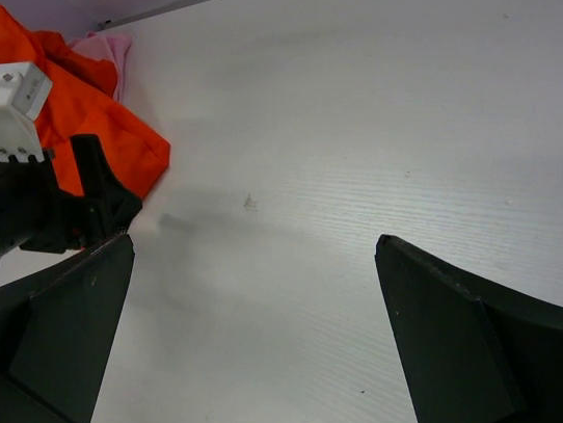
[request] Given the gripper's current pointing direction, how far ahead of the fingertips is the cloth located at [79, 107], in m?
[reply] 0.329 m.
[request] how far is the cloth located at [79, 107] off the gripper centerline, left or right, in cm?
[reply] Left: 22.0 cm.
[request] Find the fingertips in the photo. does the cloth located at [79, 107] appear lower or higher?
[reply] Higher.
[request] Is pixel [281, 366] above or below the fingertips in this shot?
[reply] Below.
